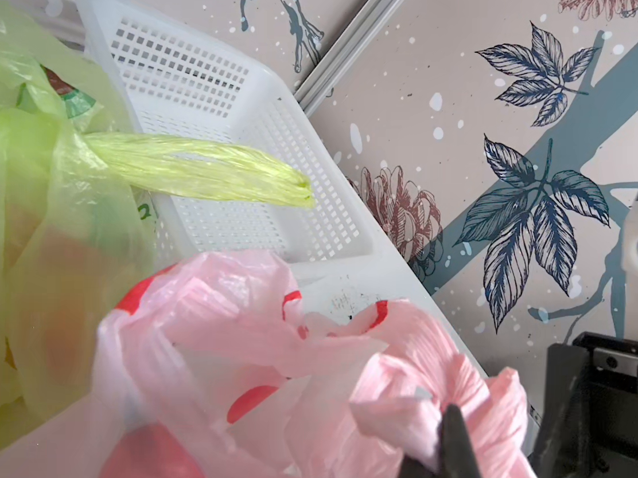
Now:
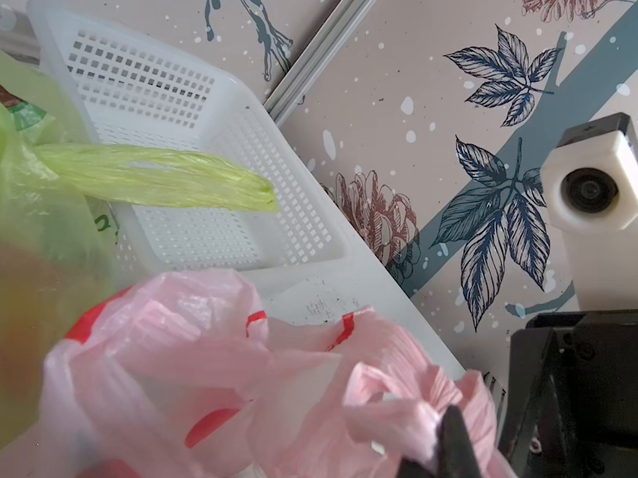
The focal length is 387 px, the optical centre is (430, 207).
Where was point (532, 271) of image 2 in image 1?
[557, 276]
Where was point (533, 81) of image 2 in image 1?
[567, 81]
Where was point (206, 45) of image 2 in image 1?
[240, 35]
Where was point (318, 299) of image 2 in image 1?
[342, 293]
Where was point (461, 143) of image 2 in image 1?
[489, 142]
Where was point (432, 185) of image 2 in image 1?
[459, 183]
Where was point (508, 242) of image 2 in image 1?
[534, 244]
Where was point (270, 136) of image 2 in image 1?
[301, 129]
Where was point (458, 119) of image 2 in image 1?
[488, 117]
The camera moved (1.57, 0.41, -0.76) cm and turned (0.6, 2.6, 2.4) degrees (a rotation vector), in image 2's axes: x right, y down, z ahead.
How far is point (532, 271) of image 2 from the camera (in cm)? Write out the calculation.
Same point in image 1: (557, 276)
Lens distortion: small
Corrected for the turn = (557, 276) rotated by (-0.6, -2.6, -2.4) degrees = (541, 274)
Shift in x = 541 - 532 = 9 px, too small to triangulate
Estimated depth ≈ 77.7 cm
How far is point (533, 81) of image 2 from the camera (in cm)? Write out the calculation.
Same point in image 1: (567, 81)
Lens distortion: small, but non-square pixels can throw off triangulation
Estimated depth ≈ 74.5 cm
